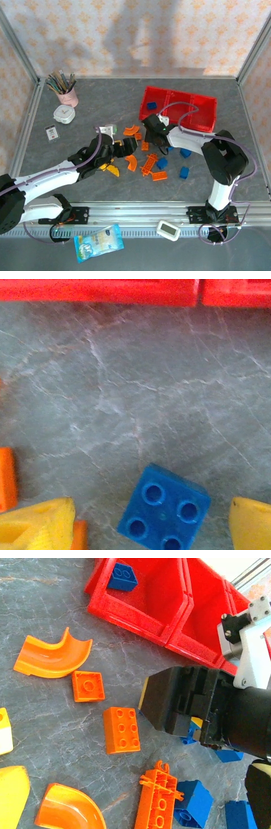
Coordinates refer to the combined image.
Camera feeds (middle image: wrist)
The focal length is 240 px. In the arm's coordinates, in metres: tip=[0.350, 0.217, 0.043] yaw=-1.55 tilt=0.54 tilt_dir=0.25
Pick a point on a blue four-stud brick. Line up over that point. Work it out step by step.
Blue four-stud brick: at (164, 518)
Where the gripper would land: (154, 506)
Error right in the picture: about 0.004 m
Error up in the picture: about -0.005 m
Picture right, in the arm's axes = (cos(yaw), sin(yaw)) = (cos(-1.55), sin(-1.55)) = (0.021, -1.000)
Picture up, in the arm's axes = (-sin(yaw), cos(yaw)) = (1.000, 0.021)
Move = error right * picture right + error up * picture up = 0.004 * (0.021, -1.000) + (-0.005) * (1.000, 0.021) = (-0.005, -0.004) m
Goal = tip + move = (0.350, 0.217) + (-0.005, -0.004) = (0.345, 0.213) m
Length of the move = sqrt((-0.005)^2 + (-0.004)^2) = 0.006 m
Lined up already (within 0.02 m)? 0.006 < 0.02, so yes
